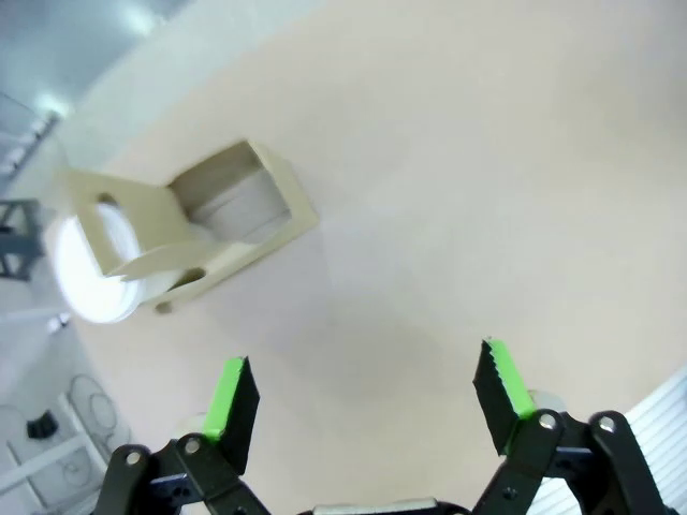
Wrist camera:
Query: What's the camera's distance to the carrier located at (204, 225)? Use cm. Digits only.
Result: 42.0
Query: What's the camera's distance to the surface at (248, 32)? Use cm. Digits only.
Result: 131.3
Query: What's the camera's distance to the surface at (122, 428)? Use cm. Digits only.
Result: 143.4
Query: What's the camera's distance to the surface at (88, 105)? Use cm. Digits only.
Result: 145.4
